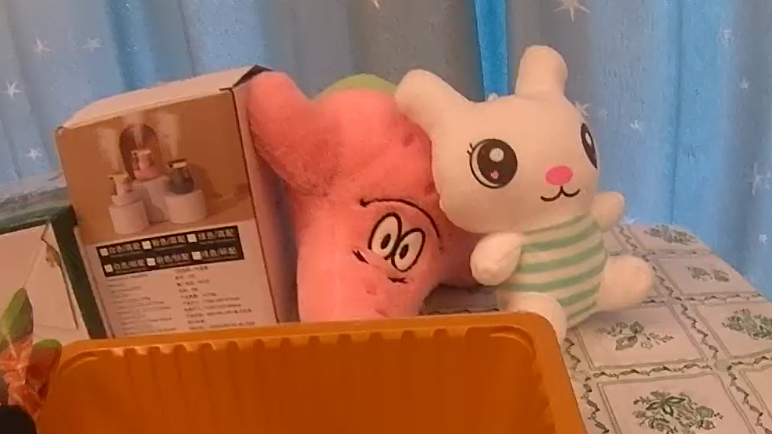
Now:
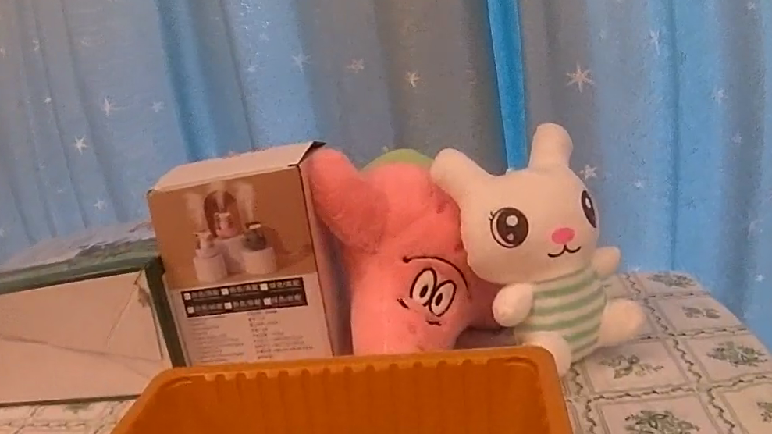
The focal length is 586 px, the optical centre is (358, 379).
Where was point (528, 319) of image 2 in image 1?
[513, 277]
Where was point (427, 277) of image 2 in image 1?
[390, 224]
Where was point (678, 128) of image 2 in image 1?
[681, 67]
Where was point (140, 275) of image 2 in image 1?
[46, 228]
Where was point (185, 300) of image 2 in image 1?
[101, 257]
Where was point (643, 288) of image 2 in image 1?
[640, 243]
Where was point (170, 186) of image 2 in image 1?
[83, 121]
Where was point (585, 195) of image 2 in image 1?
[584, 129]
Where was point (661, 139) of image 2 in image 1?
[663, 77]
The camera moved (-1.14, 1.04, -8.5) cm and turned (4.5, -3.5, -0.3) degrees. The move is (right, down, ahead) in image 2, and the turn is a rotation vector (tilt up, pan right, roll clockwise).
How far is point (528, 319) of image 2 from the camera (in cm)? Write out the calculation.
In image 1: (513, 277)
Lens distortion: small
Without the rotation = (513, 277) rotated by (-4.5, 3.5, 0.3) degrees = (551, 323)
Shift in x = 551 − 528 = 23 px
Pixels from centre = 551 − 358 = 193 px
Depth = (focal length × move right − pixels from centre × move ahead) ÷ shift = (586 × (-1.14) − 193 × (-8.5)) ÷ 23 = (-668.04 − (-1640.5)) ÷ 23 = 972.46 ÷ 23 = 42.3 cm
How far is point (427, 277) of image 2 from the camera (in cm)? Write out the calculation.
In image 1: (390, 224)
Lens distortion: small
Without the rotation = (390, 224) rotated by (-4.5, 3.5, 0.3) degrees = (426, 272)
Shift in y = 272 − 277 = -5 px, too small to triangulate
Depth by eye ≈ 46.4 cm
